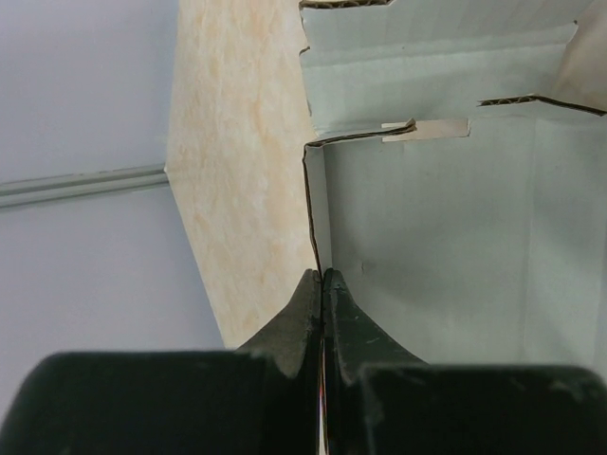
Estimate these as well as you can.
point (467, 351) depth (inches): 7
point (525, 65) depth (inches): 5
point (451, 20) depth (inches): 5
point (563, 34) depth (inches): 5
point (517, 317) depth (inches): 6
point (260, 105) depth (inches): 13
